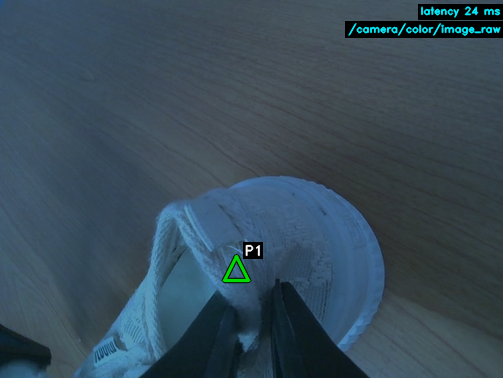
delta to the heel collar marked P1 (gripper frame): 0.2 inches left, 0.8 inches up, 0.4 inches back
